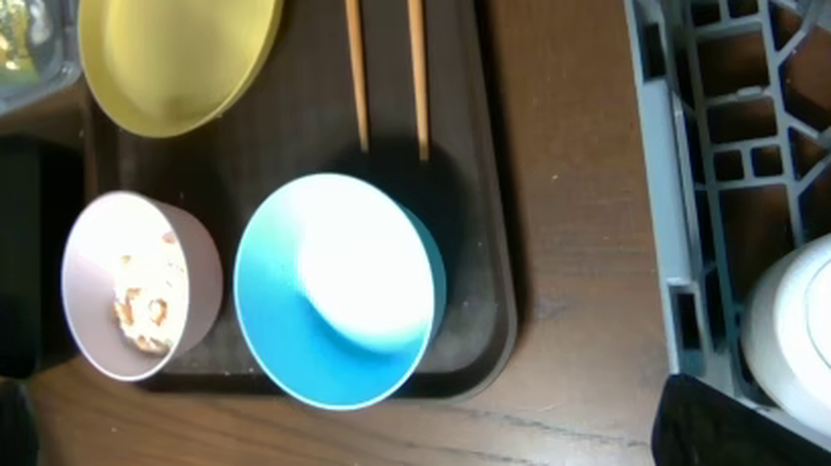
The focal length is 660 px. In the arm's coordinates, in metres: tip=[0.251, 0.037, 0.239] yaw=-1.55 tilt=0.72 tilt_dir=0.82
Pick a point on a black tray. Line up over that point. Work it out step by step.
Black tray: at (282, 138)
Going straight down, the gripper lands at: (617, 293)
Error right in the image: about -0.192 m
Error up in the image: about 0.084 m
Image right, in the arm's axes = (cos(yaw), sin(yaw)) = (cos(-1.55), sin(-1.55)) = (0.021, -1.000)
Image up, in the arm's axes = (-sin(yaw), cos(yaw)) = (1.000, 0.021)
Move = error right * image right + error up * image up = -0.192 * (0.021, -1.000) + 0.084 * (1.000, 0.021) = (0.080, 0.194) m
New position = tip + move = (0.251, 0.037) + (0.080, 0.194) = (0.331, 0.231) m
Distance to move = sqrt(0.080^2 + 0.194^2) = 0.210 m
Lined up before the move (within 0.02 m)? 0.210 >= 0.02, so no
